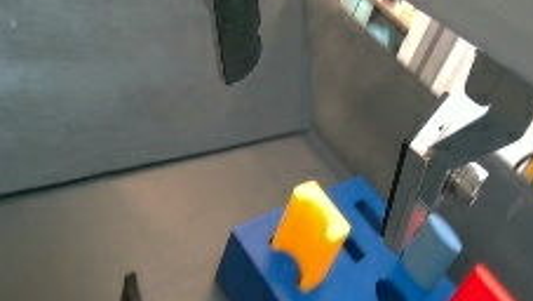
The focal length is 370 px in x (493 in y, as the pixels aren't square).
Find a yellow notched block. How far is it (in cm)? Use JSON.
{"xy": [311, 231], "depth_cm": 31.8}
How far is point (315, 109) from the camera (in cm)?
61.3
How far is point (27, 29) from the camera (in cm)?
30.8
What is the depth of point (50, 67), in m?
0.32
